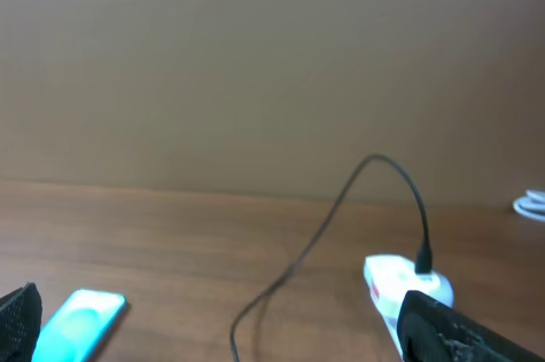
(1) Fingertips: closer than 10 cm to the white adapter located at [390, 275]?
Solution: No.
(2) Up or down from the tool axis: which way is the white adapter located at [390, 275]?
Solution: Down.
